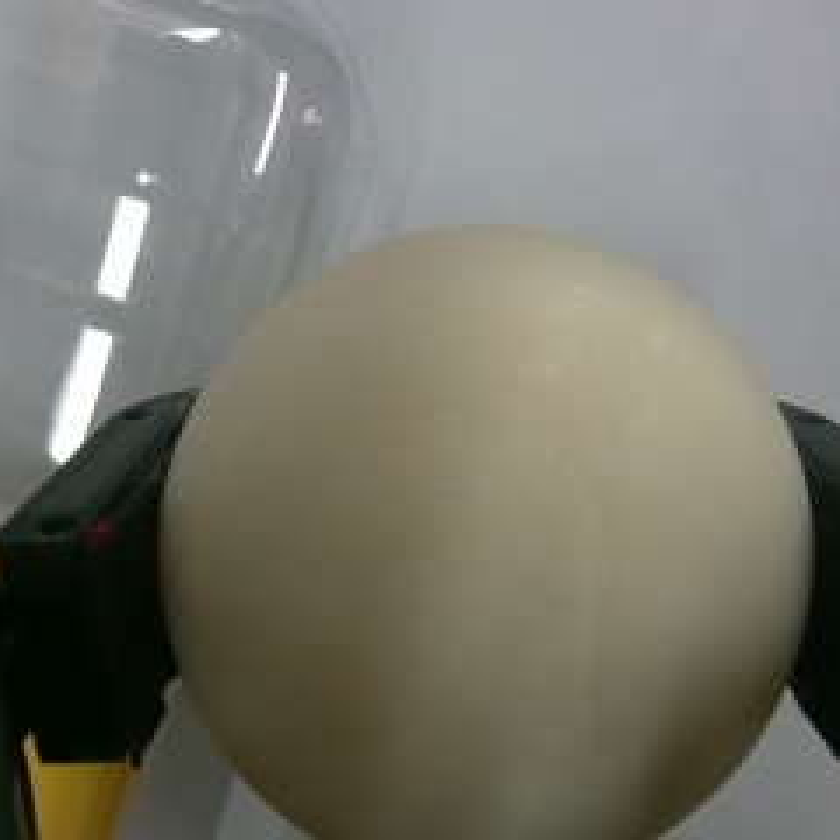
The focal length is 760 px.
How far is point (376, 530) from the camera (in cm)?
6.7
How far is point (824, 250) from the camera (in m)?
0.133
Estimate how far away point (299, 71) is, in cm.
13.4
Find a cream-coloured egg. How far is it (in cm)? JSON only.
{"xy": [488, 537], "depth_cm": 6.6}
